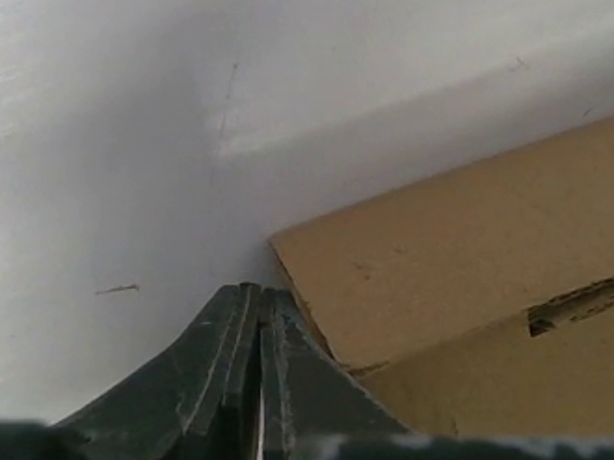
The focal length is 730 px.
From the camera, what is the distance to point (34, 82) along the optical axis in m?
0.128

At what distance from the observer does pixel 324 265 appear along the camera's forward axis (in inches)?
5.46

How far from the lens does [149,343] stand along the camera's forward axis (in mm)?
156

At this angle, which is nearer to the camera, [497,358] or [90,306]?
[497,358]

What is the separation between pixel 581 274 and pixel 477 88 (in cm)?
5.0

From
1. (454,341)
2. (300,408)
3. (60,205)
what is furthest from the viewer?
(60,205)

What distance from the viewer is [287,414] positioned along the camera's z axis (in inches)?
3.22

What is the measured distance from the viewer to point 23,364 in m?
0.150

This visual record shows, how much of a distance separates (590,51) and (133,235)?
0.105m

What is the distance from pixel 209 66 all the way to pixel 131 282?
1.85 inches

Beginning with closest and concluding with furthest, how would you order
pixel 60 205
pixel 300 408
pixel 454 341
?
pixel 300 408
pixel 454 341
pixel 60 205

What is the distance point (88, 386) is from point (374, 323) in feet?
0.231

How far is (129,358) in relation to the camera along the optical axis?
0.513ft

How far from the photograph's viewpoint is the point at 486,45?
0.492 feet

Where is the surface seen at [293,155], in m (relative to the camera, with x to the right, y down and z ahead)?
(-0.003, -0.015, 0.148)

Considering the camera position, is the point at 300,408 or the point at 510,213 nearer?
the point at 300,408

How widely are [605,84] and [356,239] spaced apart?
0.224 ft

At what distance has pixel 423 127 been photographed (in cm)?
15.4

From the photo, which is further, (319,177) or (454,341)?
(319,177)

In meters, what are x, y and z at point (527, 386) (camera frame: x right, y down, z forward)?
(0.037, 0.026, 0.123)

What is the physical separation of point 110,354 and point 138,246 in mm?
26

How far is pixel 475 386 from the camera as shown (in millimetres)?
120

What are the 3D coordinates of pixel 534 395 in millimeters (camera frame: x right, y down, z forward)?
(39, 28, 125)
